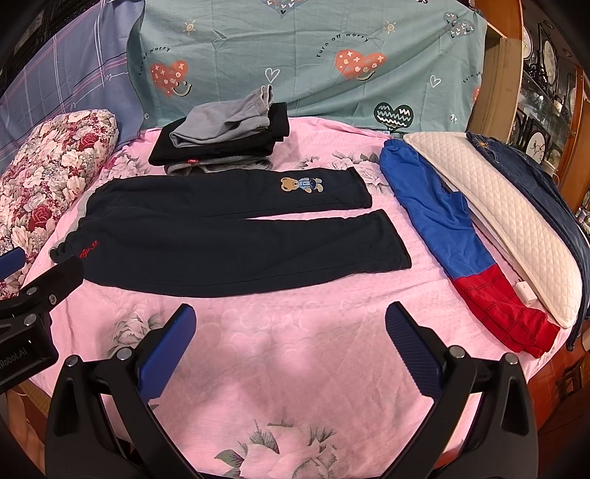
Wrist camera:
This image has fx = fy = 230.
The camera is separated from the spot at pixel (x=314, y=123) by 61.5 cm.
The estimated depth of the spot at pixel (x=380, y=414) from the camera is 16.1 cm.
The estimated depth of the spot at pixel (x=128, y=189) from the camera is 40.5 cm.
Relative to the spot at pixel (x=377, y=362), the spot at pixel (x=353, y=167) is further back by 26.1 cm.
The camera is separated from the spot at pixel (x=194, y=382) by 18.3 cm.
